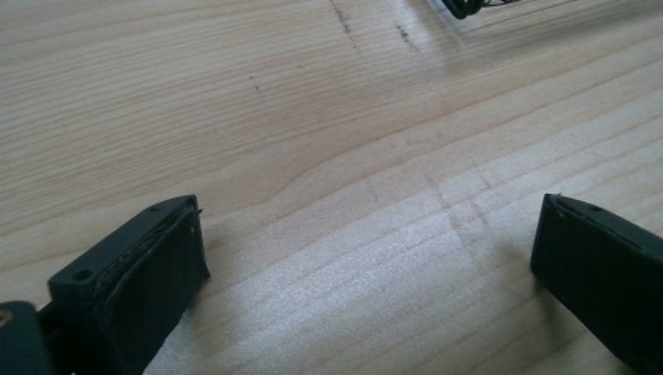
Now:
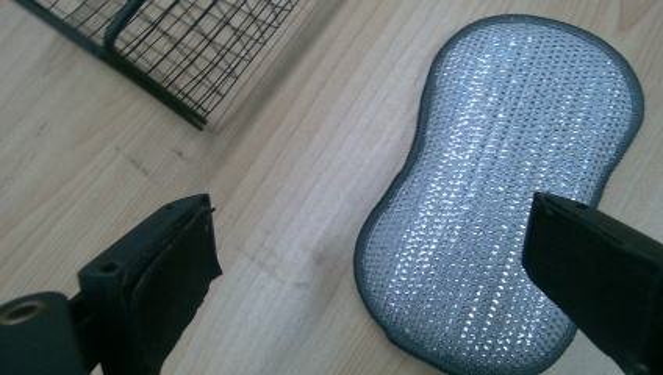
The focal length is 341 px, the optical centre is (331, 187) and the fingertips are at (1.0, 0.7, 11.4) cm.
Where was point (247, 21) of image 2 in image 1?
out of view
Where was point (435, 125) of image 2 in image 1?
out of view
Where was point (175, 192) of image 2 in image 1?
[376, 68]
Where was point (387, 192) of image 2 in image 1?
out of view
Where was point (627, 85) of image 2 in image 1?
out of view
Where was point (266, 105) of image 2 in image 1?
[546, 46]
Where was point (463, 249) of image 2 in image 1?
out of view
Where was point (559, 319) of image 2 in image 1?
out of view
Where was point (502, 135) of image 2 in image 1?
out of view
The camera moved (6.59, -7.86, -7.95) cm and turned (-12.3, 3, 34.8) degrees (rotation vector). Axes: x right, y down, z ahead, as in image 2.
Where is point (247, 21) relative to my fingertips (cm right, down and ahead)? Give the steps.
Same point in image 1: out of view, so can't triangulate
Estimated depth ≈ 21.9 cm
Right of the camera = (x - centre x) · depth / focal length = (247 - 331) · 21.9 / 341 = -5.4 cm
Down from the camera = (y - centre y) · depth / focal length = (21 - 187) · 21.9 / 341 = -10.7 cm
Offset = (right, down, depth) - fingertips = (-5.4, -10.7, 21.9) - (1.0, 0.7, 11.4) = (-6.4, -11.4, 10.5) cm
Is that point where the fingertips would close? no
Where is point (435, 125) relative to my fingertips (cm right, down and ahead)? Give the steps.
Same point in image 1: out of view, so can't triangulate
Estimated depth ≈ 18.2 cm
Right of the camera = (x - centre x) · depth / focal length = (435 - 331) · 18.2 / 341 = 5.6 cm
Down from the camera = (y - centre y) · depth / focal length = (125 - 187) · 18.2 / 341 = -3.3 cm
Offset = (right, down, depth) - fingertips = (5.6, -3.3, 18.2) - (1.0, 0.7, 11.4) = (4.6, -4.0, 6.8) cm
Is that point where the fingertips would close? no
